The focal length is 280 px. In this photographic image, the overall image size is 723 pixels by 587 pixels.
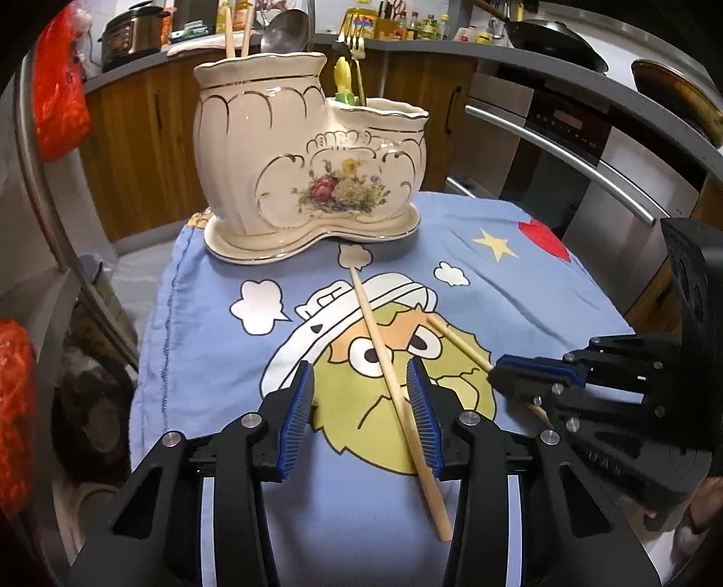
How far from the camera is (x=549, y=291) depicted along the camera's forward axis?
8.97 inches

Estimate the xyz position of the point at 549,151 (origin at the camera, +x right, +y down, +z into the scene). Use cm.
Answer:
(34.6, -27.1, 37.5)

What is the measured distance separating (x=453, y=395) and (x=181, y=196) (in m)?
1.154

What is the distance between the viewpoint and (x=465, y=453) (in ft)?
0.218

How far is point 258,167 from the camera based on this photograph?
135mm

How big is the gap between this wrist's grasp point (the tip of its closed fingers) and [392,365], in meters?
0.037

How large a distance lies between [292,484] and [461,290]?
18.3cm

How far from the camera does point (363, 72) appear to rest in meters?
0.787

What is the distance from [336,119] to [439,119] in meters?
0.689

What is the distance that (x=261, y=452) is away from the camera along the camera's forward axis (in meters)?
0.067

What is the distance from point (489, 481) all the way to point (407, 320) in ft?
0.458

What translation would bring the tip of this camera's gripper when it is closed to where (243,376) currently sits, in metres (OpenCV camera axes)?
(-0.067, 0.009, 0.012)

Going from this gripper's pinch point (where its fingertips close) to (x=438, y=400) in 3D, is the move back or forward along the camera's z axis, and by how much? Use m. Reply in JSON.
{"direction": "back", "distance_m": 0.041}

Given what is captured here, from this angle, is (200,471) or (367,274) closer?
(200,471)

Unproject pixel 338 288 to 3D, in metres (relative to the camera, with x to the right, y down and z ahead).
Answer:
(-0.017, -0.007, 0.200)

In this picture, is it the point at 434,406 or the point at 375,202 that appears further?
the point at 375,202

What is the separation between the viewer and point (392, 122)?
15.1cm

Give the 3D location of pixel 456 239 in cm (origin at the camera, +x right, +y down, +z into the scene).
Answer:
(9.3, -5.8, 26.0)

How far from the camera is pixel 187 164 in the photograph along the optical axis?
788 mm

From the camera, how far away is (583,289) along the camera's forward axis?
0.782 ft

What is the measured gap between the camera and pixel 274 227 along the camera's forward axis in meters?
0.175

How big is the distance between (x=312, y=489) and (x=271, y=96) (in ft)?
0.651

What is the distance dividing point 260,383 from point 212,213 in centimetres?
18.1

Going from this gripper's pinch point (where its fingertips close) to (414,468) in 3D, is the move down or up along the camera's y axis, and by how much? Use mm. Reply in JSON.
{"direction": "down", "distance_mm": 51}

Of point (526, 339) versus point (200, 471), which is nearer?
point (200, 471)

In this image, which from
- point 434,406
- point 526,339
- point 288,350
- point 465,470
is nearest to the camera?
point 465,470

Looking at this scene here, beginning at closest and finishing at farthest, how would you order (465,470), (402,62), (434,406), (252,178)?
(465,470)
(434,406)
(252,178)
(402,62)
